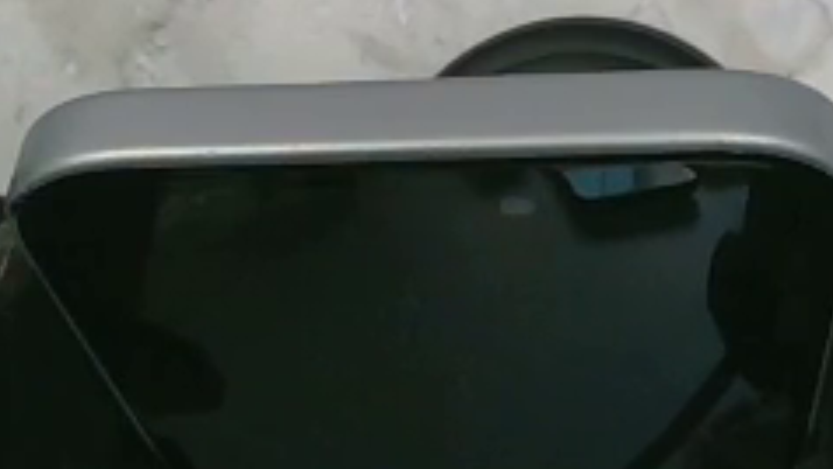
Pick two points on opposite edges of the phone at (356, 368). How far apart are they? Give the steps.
True span ≈ 7.0 cm
Opposite edges: (99, 373), (830, 359)
Span in the image = √((830 − 99)² + (373 − 359)²) = 731 px
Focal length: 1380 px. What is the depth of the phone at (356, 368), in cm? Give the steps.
Distance = focal length × true span / span in the image = 1380 × 7.0 / 731 = 13.2 cm
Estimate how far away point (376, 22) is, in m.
0.379
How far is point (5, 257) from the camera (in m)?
0.122
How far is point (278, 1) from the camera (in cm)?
38.3
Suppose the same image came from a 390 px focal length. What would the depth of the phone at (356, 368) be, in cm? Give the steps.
Distance = focal length × true span / span in the image = 390 × 7.0 / 731 = 3.7 cm
